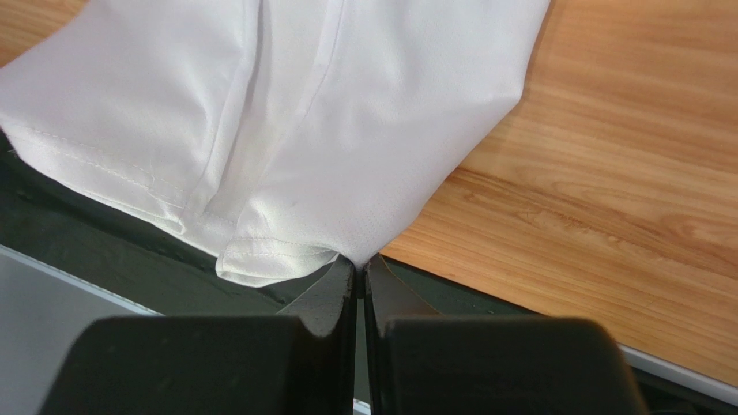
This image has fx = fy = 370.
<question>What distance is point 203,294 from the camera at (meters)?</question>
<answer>~0.278 meters</answer>
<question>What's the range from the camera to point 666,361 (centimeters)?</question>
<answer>~20.9 centimeters</answer>
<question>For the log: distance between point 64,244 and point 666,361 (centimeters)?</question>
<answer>~43.0 centimeters</answer>
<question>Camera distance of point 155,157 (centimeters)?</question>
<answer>~19.4 centimeters</answer>
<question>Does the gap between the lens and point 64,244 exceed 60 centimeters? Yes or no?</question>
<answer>No</answer>
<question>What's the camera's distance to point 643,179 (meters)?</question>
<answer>~0.182 meters</answer>
